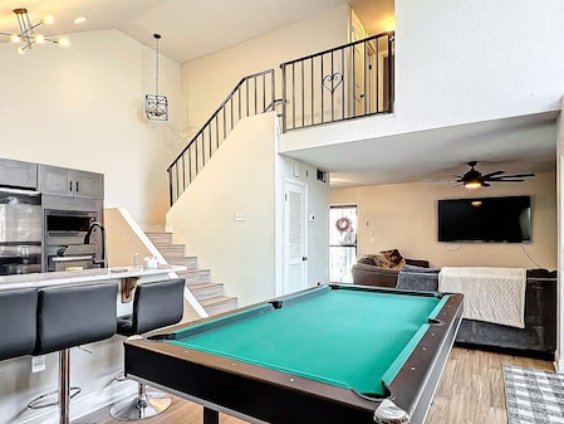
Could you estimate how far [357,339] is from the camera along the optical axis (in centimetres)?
176

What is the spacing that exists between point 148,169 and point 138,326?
489cm

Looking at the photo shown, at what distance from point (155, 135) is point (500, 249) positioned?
278 inches

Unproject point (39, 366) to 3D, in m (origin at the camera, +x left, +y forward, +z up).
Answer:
(1.60, 2.34, -1.03)

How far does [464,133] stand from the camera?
158 inches

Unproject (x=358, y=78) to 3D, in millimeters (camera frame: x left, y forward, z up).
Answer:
(-1377, 6585, 2370)

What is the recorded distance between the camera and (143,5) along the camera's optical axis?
516 centimetres

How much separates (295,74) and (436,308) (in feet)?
17.1

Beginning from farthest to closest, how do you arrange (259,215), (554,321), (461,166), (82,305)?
(461,166)
(259,215)
(554,321)
(82,305)

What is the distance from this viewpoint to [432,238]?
7628mm

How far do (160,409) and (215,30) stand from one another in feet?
19.9

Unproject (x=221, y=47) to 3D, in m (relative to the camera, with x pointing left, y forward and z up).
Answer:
(1.16, 7.13, 3.14)

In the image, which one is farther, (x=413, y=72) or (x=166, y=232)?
(x=166, y=232)

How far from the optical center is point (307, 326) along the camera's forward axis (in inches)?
78.8

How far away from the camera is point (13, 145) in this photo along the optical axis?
488 cm

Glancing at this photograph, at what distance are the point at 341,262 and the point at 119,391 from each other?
6.50 m

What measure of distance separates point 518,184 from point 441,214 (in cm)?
146

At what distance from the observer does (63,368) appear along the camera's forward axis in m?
2.28

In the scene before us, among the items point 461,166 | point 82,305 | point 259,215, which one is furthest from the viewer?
point 461,166

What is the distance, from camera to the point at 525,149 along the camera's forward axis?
483cm

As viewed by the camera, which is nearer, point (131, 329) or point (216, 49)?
point (131, 329)

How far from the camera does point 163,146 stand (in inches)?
285
